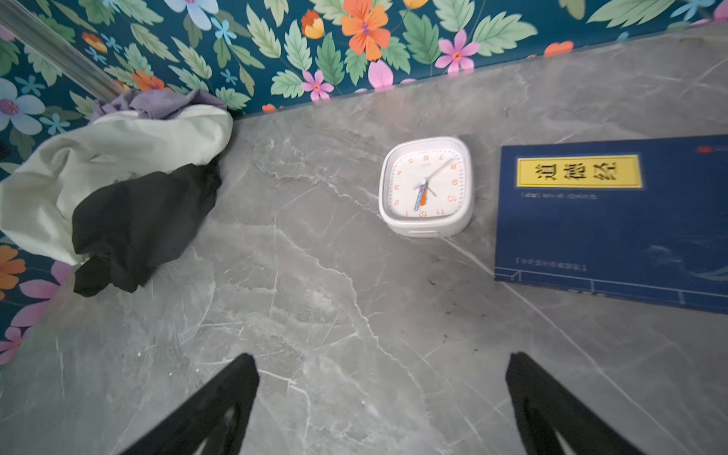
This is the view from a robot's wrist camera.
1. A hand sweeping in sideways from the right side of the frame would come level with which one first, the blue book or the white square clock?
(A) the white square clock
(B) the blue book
B
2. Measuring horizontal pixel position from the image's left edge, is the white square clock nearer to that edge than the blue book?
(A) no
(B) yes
B
